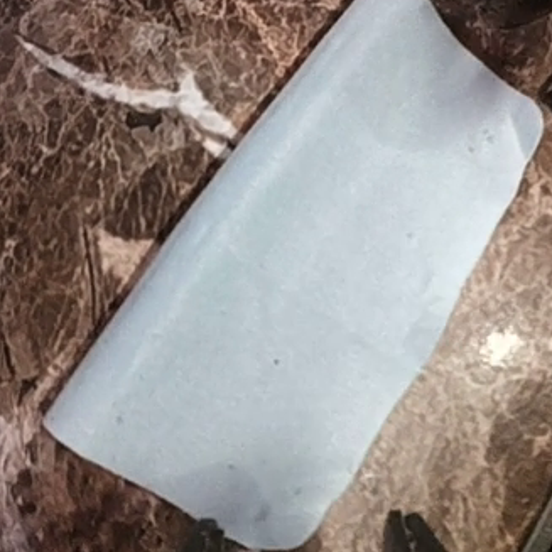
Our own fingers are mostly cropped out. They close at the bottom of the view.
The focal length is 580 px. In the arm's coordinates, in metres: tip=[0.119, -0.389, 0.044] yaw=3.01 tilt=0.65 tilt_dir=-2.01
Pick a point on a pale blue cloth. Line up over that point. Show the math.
Pale blue cloth: at (311, 250)
Going straight down, the gripper lands at: (277, 497)
Offset right in the picture ≈ 0.008 m
Offset up in the picture ≈ 0.057 m
Picture right, in the arm's axes = (cos(yaw), sin(yaw)) = (cos(3.01), sin(3.01)) = (-0.991, 0.131)
Picture up, in the arm's axes = (-sin(yaw), cos(yaw)) = (-0.131, -0.991)
Move = offset right × picture right + offset up × picture up = 0.008 × (-0.991, 0.131) + 0.057 × (-0.131, -0.991) = (-0.015, -0.055) m
Goal = tip + move = (0.119, -0.389) + (-0.015, -0.055) = (0.104, -0.444) m
Length of the move = √((-0.015)² + (-0.055)²) = 0.057 m
Already lined up (within 0.02 m)? 0.057 ≥ 0.02, so no
